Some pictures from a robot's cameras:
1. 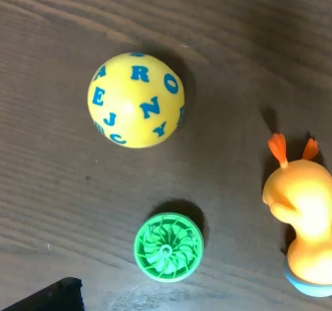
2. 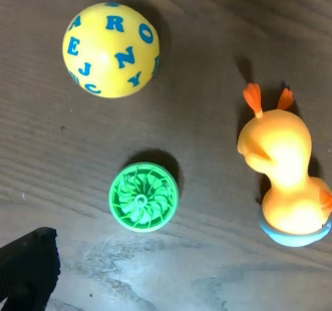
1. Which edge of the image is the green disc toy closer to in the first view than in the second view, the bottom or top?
Bottom.
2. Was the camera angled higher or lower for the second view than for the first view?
Lower.
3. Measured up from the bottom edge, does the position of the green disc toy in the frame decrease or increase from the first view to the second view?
Increase.
